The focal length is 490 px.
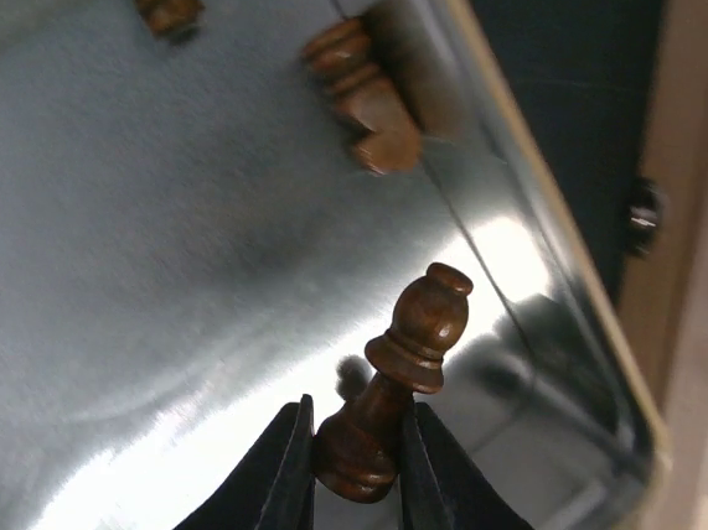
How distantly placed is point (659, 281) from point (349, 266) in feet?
0.33

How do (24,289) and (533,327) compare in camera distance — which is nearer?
(24,289)

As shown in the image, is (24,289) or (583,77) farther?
(583,77)

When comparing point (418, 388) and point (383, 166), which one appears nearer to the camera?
point (418, 388)

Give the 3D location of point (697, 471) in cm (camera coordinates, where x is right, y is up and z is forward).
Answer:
(11.6, -7.0, 16.3)

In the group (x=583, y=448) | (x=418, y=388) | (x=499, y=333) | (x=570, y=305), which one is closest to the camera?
(x=418, y=388)

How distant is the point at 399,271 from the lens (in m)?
0.15

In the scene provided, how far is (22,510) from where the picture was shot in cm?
13.0

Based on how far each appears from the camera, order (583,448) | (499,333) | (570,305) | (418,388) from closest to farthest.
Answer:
1. (418,388)
2. (570,305)
3. (583,448)
4. (499,333)

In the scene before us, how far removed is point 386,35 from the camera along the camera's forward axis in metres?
0.10

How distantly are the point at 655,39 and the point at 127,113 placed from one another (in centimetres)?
16.2

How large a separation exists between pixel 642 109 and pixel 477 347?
96mm

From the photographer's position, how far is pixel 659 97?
0.510ft

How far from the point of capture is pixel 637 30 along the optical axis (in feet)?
0.50

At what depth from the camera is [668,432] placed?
0.512ft

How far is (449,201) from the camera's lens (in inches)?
5.64

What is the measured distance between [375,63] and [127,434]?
0.386 feet

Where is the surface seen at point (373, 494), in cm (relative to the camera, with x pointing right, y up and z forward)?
(0.3, -3.8, 8.1)

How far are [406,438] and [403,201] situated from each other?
7.9 centimetres

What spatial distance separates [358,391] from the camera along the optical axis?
150 mm

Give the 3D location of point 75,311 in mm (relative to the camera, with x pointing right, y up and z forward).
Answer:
(-72, -12, 125)

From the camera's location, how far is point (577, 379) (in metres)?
0.14

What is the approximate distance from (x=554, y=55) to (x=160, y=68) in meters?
0.11
